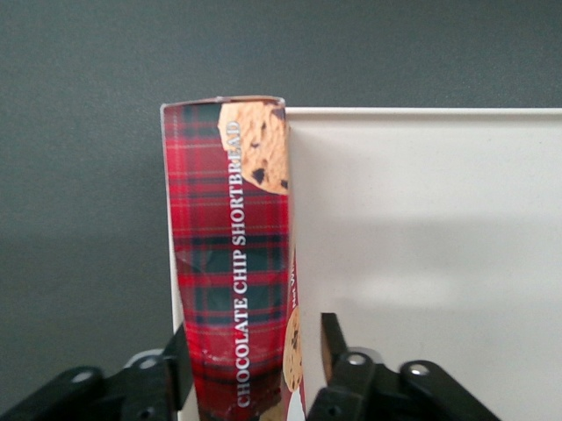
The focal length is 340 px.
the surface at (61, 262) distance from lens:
0.201 m
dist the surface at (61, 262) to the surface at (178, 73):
0.131 m
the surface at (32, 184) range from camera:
0.196 m
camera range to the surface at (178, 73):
0.192 m
